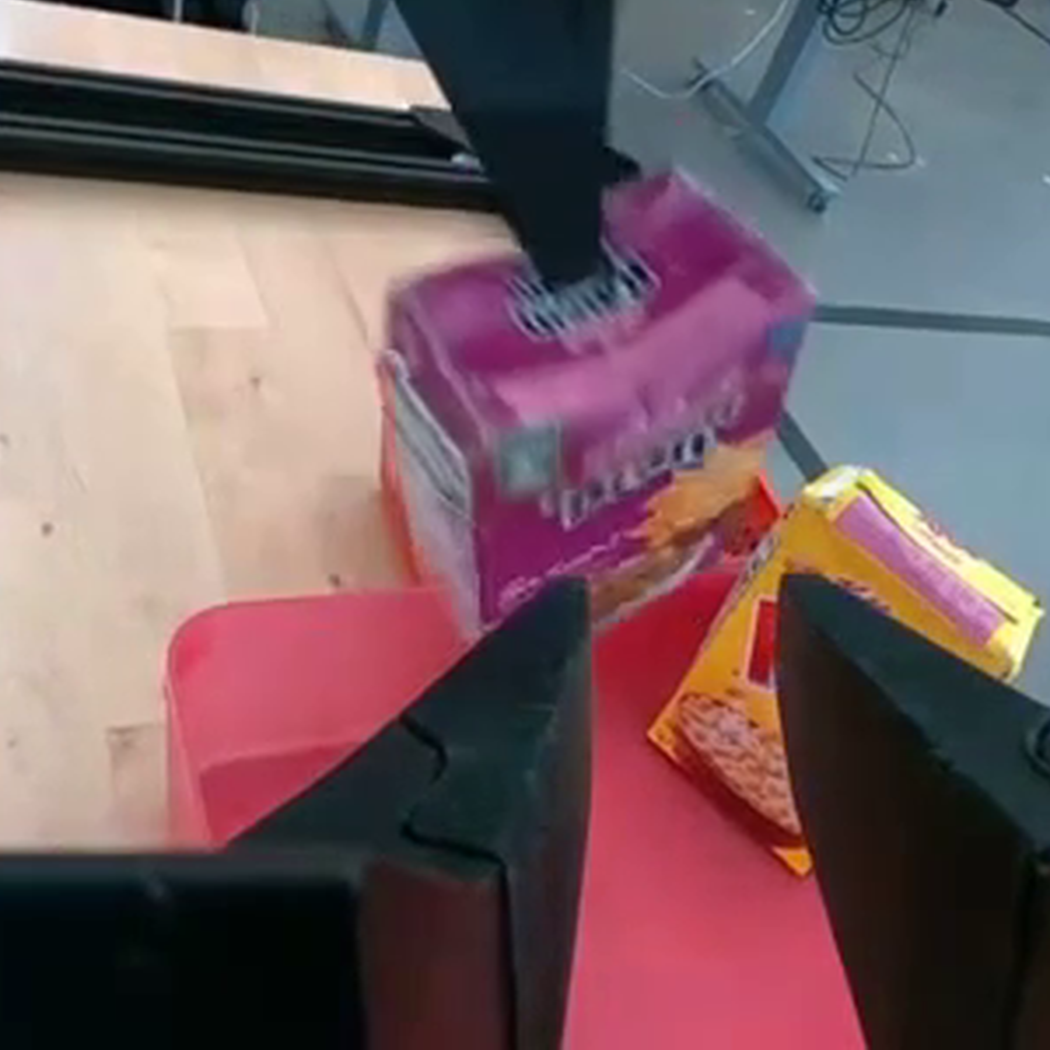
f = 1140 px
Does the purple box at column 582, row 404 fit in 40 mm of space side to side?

no

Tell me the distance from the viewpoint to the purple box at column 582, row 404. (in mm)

Somewhere near 200 mm.

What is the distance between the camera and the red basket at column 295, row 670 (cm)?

Approximately 33.9 cm.

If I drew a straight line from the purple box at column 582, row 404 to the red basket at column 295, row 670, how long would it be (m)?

Roughly 0.179 m in a straight line.

